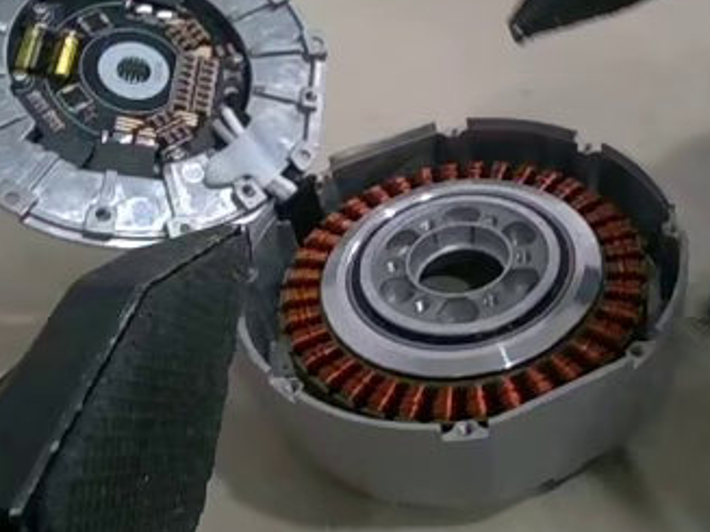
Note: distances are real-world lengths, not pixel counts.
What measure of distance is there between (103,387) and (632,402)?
0.12 metres

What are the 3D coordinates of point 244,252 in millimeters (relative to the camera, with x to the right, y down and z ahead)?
(-13, -2, 105)

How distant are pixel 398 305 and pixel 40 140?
0.289ft

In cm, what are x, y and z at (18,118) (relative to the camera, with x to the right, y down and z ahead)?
(-7.3, -3.3, 19.2)

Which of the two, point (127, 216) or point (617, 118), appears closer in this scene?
point (127, 216)

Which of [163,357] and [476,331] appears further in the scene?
[476,331]

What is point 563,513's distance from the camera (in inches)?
6.30

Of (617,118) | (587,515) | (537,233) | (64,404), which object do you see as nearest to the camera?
(64,404)

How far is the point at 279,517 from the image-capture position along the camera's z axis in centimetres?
17.2

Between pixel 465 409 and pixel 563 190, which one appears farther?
pixel 563 190

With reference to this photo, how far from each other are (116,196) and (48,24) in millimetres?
48

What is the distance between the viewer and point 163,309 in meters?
0.08

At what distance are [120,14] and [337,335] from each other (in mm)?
100

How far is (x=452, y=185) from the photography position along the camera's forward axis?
7.94 inches

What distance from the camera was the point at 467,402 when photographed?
6.28 inches

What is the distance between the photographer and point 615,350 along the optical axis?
161 millimetres

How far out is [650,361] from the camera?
154mm

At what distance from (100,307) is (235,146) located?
5.16 inches

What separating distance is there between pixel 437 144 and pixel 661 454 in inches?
3.64

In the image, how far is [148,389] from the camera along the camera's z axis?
7.9cm

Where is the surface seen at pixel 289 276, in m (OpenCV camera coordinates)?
(-0.014, 0.002, 0.195)

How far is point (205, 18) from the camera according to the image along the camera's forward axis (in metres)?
0.22

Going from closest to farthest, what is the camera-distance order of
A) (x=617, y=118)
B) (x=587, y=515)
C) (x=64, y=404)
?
(x=64, y=404) < (x=587, y=515) < (x=617, y=118)
